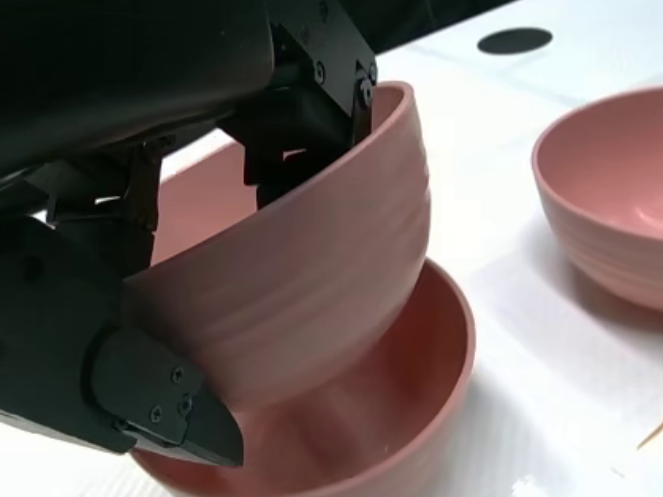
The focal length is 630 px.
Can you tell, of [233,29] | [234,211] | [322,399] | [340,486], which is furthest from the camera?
[322,399]

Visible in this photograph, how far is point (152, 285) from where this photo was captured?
0.12m

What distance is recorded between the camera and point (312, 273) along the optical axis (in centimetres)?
12.2

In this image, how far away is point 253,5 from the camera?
85 mm

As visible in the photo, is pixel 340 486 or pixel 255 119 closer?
pixel 255 119

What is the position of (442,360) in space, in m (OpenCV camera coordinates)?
(0.037, 0.038, 0.217)

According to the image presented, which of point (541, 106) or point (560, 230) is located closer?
point (560, 230)

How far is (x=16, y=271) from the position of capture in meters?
0.09

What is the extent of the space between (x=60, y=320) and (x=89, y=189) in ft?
0.17

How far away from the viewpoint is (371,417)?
0.776 feet

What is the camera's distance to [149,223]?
14.7 cm

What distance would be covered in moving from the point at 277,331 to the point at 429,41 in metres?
0.50

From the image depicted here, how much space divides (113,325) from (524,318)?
21.2 cm

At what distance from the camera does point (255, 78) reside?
8.7cm

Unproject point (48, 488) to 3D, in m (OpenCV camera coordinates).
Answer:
(-0.115, 0.098, 0.246)

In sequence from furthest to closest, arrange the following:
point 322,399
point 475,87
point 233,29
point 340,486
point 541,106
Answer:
point 475,87
point 541,106
point 322,399
point 340,486
point 233,29

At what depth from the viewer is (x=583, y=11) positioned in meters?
0.56

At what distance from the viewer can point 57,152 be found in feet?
0.21

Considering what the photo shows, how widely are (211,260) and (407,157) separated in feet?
0.16

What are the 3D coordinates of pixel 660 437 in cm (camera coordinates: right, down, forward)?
(11.2, 6.4, 22.0)

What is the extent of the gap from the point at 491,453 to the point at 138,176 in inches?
6.24

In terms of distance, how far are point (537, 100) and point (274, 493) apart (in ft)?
1.09

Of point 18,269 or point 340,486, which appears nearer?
point 18,269
